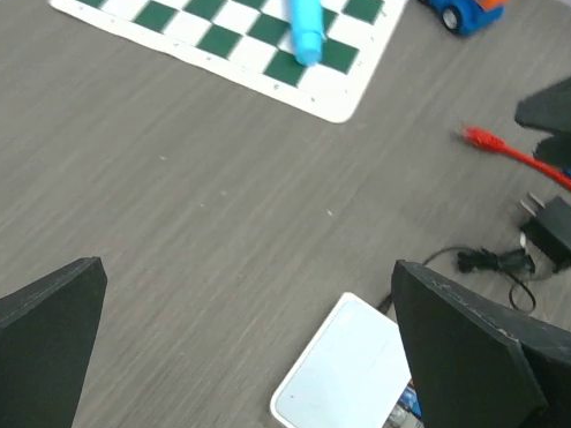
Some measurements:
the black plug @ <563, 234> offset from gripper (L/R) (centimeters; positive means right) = 24.9
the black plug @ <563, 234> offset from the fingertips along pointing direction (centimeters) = 15.6
